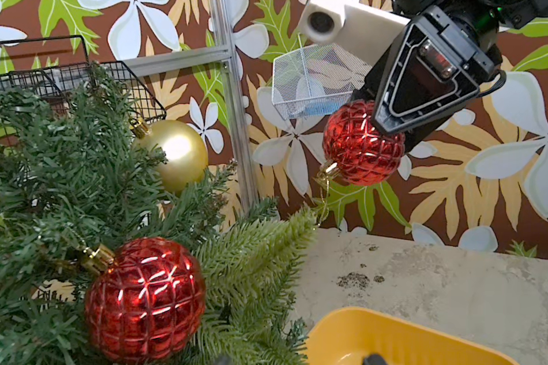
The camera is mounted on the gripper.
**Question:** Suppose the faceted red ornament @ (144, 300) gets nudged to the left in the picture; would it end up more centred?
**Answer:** No.

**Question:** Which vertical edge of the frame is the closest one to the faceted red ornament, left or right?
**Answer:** Left.

